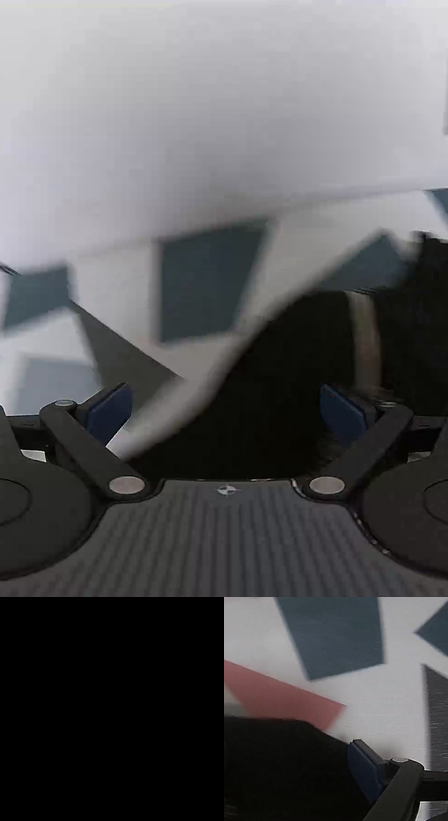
Prompt: Could you check which is nearer to the camera, the tabletop near [413, 605] or point [388, 755]?
Response: point [388, 755]

Prompt: Which one is more distant from the lens: point [441, 700] or point [343, 622]?
Response: point [343, 622]

Prompt: how far apart point [331, 726] and the tabletop near [413, 605]
Measure in metres.
Response: 0.15

Prompt: So which is further, point [408, 817] or point [331, 726]?
Response: point [331, 726]

Prompt: So how far away from us is point [389, 665] in this picture? Measure in metres.
Response: 0.23

Prompt: Report the depth value at point [342, 675]. Measure in metres.
Response: 0.22

Prompt: Judging from the image, how far is point [389, 665] from point [342, 675]? Measure in metres.
Response: 0.04

